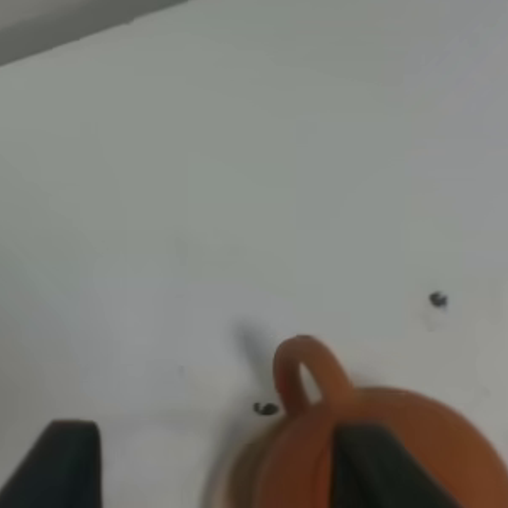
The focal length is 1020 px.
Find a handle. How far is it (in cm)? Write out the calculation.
Location: (302, 351)
Edge pixels: (275, 386), (338, 360)
Size in the image = √((338 − 275)² + (386 − 360)²) = 68 px
Actual size ≈ 2.7 cm
Depth = focal length × actual size / size in the image = 1020 × 2.7 / 68 = 40.5 cm
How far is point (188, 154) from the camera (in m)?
0.47
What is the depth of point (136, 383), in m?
0.40
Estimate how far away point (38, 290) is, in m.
0.42
